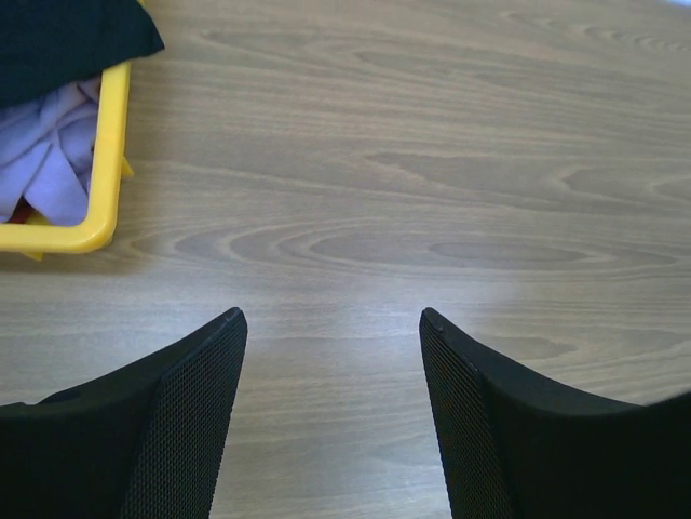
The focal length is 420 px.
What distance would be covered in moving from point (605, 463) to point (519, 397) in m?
0.03

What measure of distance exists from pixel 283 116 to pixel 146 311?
0.17m

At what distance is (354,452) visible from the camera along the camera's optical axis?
289 mm

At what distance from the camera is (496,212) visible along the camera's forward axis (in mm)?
359

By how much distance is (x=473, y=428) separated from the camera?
0.284ft

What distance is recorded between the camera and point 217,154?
0.31 meters

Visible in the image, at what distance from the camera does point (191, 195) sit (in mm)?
296

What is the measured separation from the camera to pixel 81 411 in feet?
0.21

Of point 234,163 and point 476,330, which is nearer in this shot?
point 234,163

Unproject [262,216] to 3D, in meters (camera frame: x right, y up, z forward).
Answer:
(-0.062, 0.035, 0.307)

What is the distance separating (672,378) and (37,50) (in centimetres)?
52.2

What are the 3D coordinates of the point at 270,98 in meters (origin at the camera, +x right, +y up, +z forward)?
(-0.060, 0.129, 0.327)

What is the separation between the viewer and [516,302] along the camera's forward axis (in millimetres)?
346

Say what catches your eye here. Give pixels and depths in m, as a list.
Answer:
- black shirt (65, 37): 0.226 m

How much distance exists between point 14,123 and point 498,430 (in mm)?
291

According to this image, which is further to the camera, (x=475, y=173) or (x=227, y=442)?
(x=475, y=173)

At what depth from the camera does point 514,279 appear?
35.0 centimetres

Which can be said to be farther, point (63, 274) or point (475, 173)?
point (475, 173)
